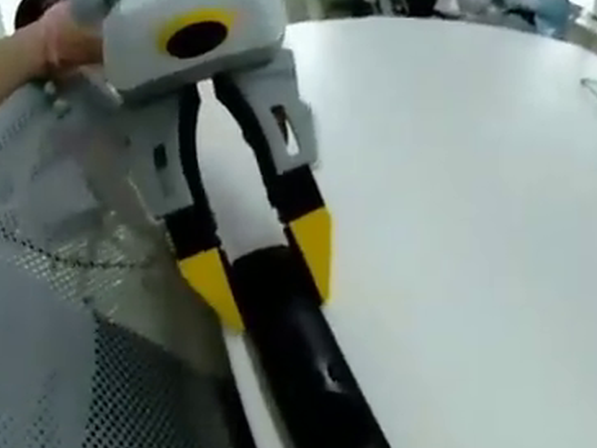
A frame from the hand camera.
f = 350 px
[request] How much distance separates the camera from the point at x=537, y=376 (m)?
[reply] 0.132m
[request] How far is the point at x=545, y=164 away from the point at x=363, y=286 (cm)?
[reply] 22.4cm
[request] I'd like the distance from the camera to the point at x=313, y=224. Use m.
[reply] 0.164m
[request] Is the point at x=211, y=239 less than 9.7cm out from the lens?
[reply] No
